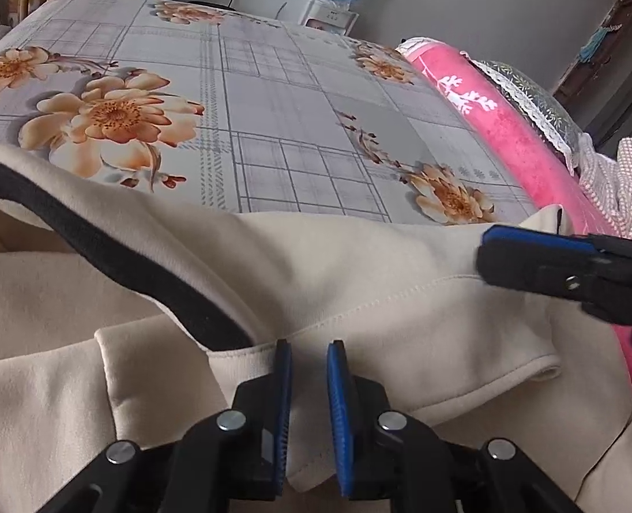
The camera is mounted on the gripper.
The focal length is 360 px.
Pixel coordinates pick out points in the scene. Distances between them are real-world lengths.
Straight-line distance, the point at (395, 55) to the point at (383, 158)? 34.7 centimetres
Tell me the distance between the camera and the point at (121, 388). 8.7 centimetres
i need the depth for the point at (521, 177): 41.2 centimetres
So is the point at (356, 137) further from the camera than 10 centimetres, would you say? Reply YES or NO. YES
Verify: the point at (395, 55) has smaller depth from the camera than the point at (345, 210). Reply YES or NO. NO
